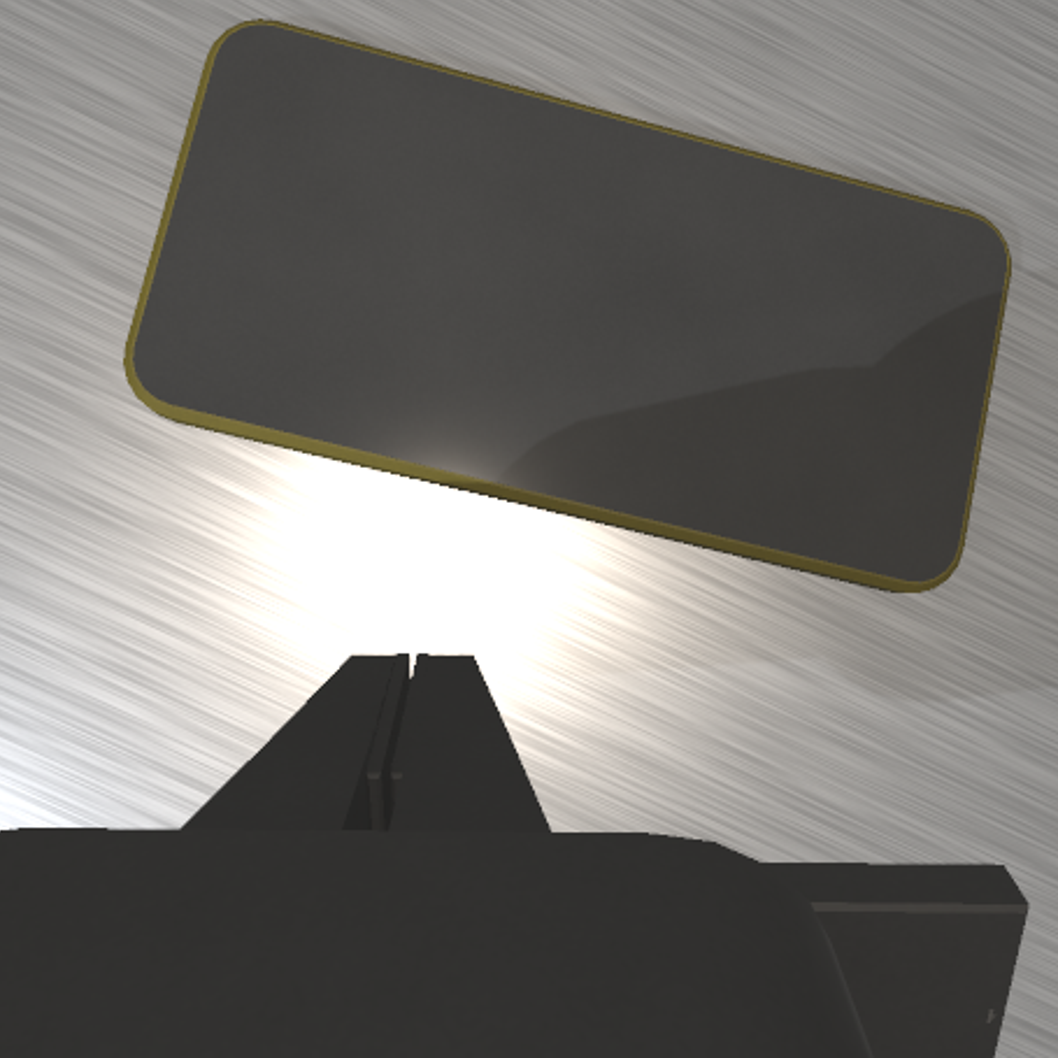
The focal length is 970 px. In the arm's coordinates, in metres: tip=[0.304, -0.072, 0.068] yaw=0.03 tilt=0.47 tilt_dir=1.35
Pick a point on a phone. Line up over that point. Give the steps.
Phone: pixel (570, 310)
Going straight down, the gripper lands at: (414, 673)
Error right in the image ≈ 0.026 m
Error up in the image ≈ 0.063 m
Image right, in the arm's axes = (cos(yaw), sin(yaw)) = (cos(0.03), sin(0.03)) = (1.000, 0.030)
Image up, in the arm's axes = (-sin(yaw), cos(yaw)) = (-0.030, 1.000)
Move = error right × image right + error up × image up = 0.026 × (1.000, 0.030) + 0.063 × (-0.030, 1.000) = (0.024, 0.064) m
Target = tip + move = (0.304, -0.072) + (0.024, 0.064) = (0.328, -0.008) m
Length of the move = √(0.024² + 0.064²) = 0.068 m
Lined up before the move (within 0.02 m)? 0.068 ≥ 0.02, so no
